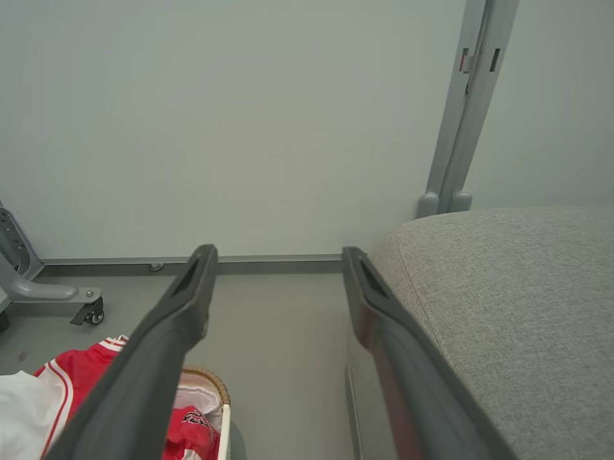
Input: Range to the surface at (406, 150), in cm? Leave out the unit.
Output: 61.9
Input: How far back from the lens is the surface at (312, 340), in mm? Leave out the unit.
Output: 641
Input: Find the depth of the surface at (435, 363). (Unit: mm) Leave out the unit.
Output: 69
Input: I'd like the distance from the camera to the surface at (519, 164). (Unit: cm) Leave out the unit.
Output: 64.4
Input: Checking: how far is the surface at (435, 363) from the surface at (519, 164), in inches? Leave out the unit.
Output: 27.8
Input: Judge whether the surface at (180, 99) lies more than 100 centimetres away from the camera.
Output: no
